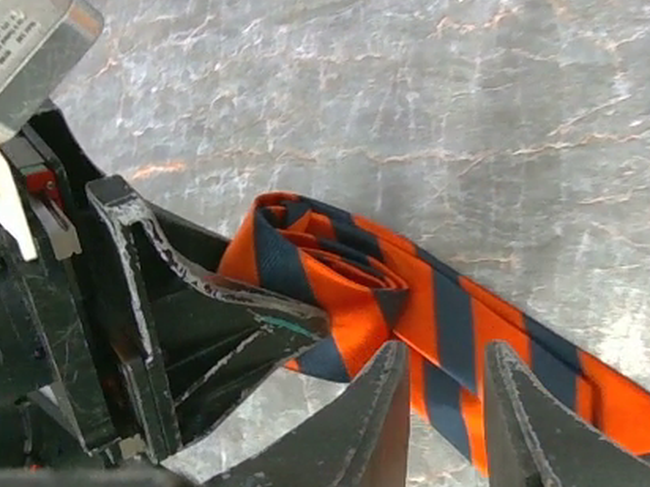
From the camera's point of view, which is nearer: the point at <197, 418> or the point at <139, 210>? point at <139, 210>
As seen in the photo, which lies farther from the camera: the point at <415, 275> or the point at <231, 317>? point at <415, 275>
Depth of the point at <392, 241> from the viewer? I need it in cm. Leave out the unit. 30.3
distance from camera to the point at <371, 205>? I need it in cm. Leave out the unit. 33.8
How far back from the lens is the point at <538, 263>? I need it in cm. Leave out the unit. 27.1
